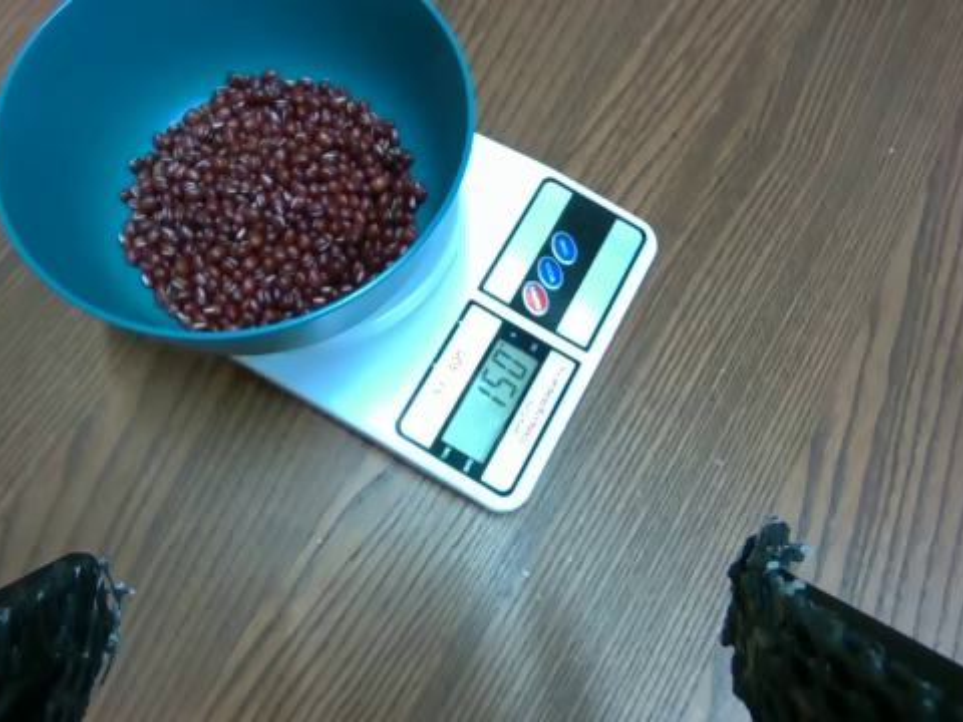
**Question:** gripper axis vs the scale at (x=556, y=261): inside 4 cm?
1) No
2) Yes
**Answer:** 1

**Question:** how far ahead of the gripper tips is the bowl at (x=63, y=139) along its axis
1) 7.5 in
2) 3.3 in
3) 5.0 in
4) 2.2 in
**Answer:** 1

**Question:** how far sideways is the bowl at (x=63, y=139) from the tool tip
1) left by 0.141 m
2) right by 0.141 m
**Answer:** 1

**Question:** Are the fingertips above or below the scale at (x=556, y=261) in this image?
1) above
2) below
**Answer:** 2

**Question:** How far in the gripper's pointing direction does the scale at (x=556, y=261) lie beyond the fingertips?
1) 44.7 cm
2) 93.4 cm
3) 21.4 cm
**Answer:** 3

